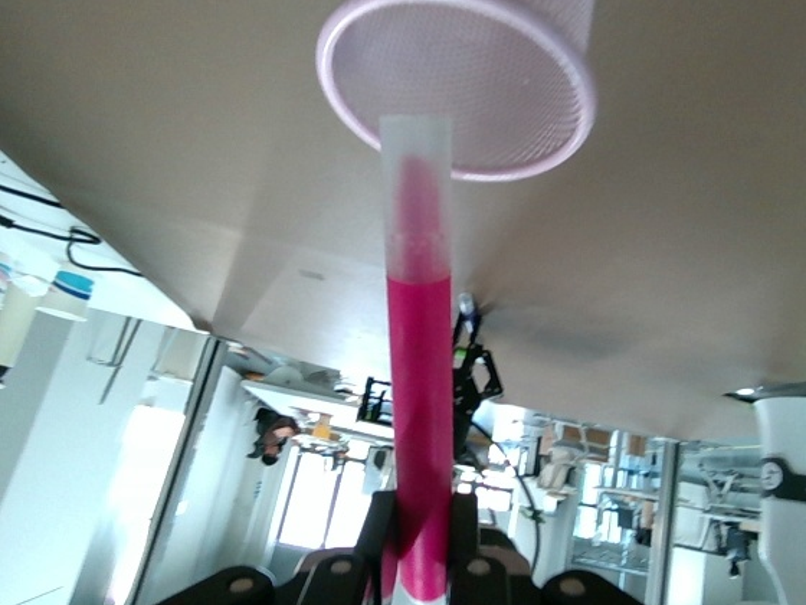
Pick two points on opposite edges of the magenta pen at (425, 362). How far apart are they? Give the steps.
Physical size ~ 1.4 cm
Opposite edges: (390, 362), (450, 362)
Size in the image = 450 - 390 = 60 px
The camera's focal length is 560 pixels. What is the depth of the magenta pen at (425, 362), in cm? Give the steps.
Distance = focal length * physical size / size in the image = 560 * 1.4 / 60 = 13.1 cm
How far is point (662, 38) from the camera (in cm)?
25.4
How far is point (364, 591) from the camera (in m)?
0.11
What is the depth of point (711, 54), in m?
0.26
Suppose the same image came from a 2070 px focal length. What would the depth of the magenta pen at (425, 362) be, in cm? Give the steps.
Distance = focal length * physical size / size in the image = 2070 * 1.4 / 60 = 48.3 cm
